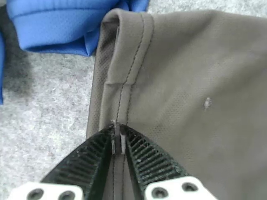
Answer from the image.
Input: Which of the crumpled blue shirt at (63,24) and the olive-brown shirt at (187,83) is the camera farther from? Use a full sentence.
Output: Of the crumpled blue shirt at (63,24) and the olive-brown shirt at (187,83), the camera is farther from the olive-brown shirt.
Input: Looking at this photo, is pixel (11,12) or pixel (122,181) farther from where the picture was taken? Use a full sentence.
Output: Of pixel (11,12) and pixel (122,181), the camera is farther from pixel (122,181).
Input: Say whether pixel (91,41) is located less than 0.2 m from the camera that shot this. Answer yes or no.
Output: Yes
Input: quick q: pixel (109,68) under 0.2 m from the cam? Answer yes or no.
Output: Yes
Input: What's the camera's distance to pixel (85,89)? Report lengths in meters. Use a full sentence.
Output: From the look of it, pixel (85,89) is 0.130 m from the camera.
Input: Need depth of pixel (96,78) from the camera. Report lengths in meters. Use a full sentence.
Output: The range from the camera to pixel (96,78) is 0.120 m.
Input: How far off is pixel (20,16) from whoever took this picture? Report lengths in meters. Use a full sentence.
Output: The camera depth at pixel (20,16) is 0.099 m.
